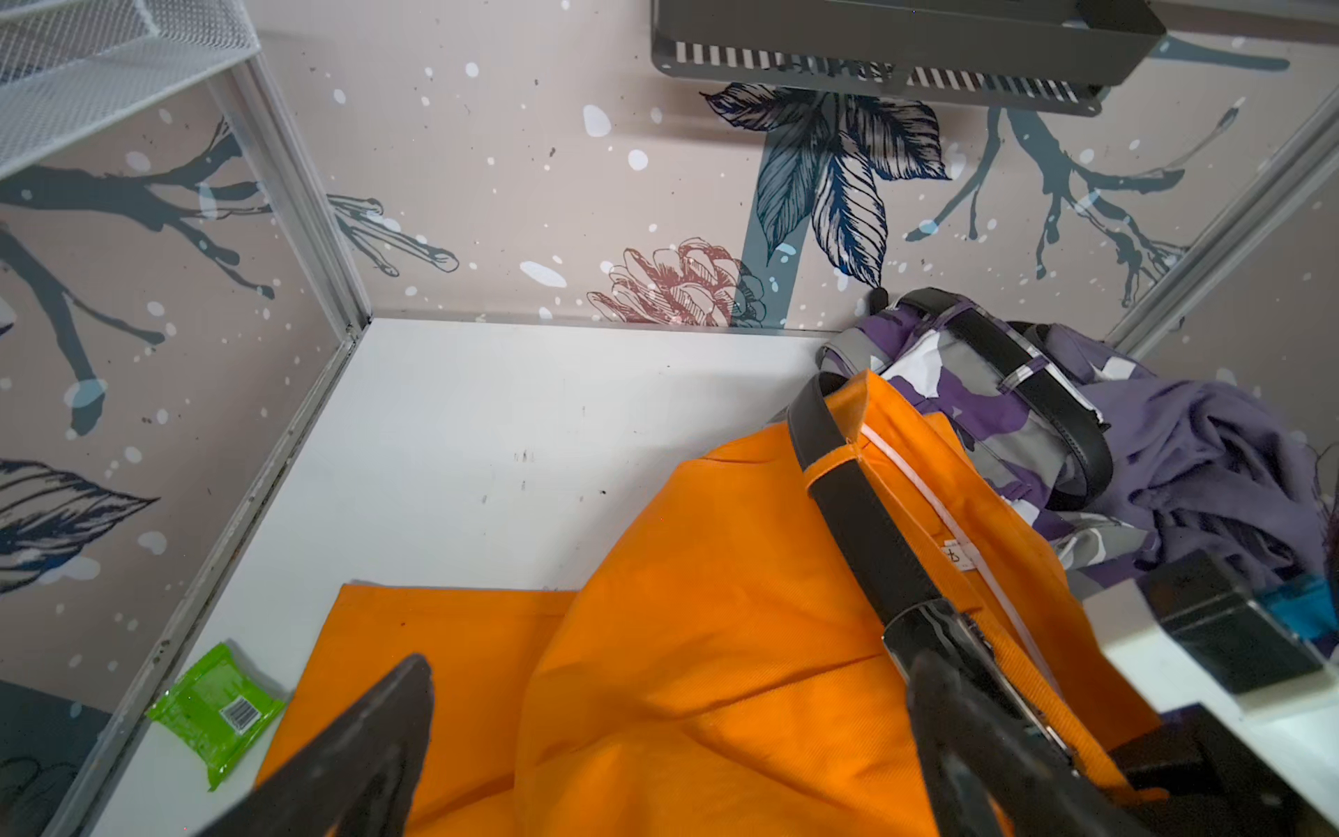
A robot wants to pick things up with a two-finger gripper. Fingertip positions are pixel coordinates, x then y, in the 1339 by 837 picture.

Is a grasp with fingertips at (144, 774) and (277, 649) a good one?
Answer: Yes

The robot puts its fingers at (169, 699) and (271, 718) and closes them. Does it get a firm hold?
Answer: No

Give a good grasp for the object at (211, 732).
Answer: [[166, 762], [266, 665]]

